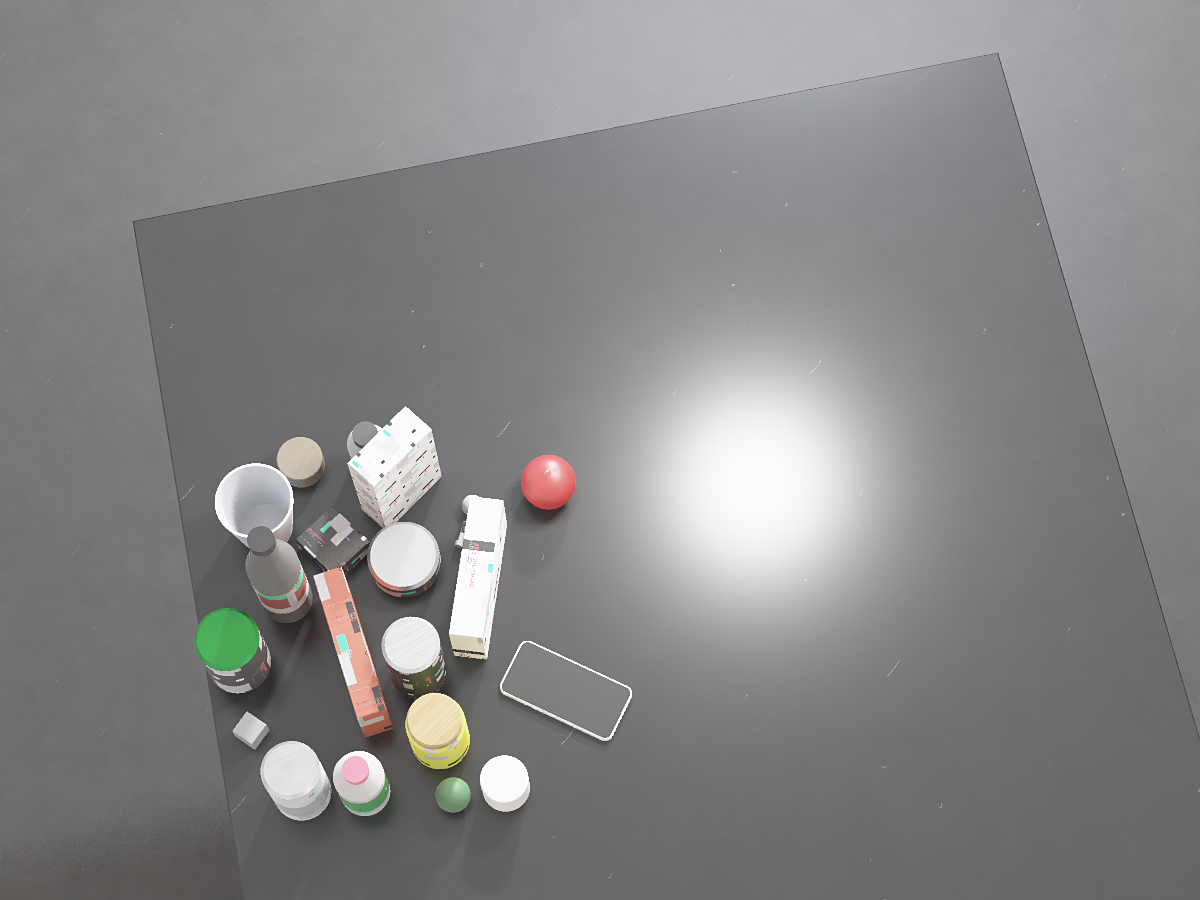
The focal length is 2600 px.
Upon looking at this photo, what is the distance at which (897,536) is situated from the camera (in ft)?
10.12

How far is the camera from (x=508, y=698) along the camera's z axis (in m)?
3.02

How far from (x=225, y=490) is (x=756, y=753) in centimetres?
68.7

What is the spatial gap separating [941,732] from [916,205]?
0.67 m

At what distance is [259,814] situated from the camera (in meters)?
2.98

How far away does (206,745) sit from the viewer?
3693 mm

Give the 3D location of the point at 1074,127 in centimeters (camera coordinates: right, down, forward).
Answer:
(73.0, -49.6, 400.2)

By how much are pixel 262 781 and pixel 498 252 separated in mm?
742

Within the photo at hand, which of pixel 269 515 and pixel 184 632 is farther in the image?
pixel 184 632

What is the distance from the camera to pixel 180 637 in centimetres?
374.7

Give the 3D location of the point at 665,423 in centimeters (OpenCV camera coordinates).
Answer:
(7.9, -3.2, 313.6)

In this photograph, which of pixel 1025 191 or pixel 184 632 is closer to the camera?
pixel 1025 191

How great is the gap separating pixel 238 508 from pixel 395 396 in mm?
237

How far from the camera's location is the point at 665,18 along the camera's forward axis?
4.08m

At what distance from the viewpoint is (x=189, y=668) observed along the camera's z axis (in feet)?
12.24

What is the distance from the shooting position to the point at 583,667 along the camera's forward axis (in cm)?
302.7

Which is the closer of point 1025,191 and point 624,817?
point 624,817
